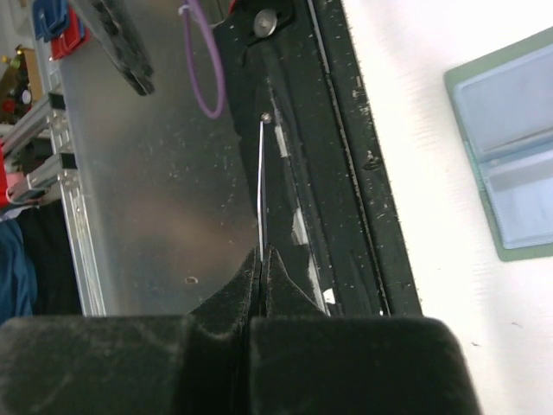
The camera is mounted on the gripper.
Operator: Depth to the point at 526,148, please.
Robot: 245 mm.
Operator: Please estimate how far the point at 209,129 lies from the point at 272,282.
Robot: 362 mm.
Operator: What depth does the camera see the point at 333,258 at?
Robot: 349 mm.
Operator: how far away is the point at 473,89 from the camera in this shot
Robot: 261 mm.
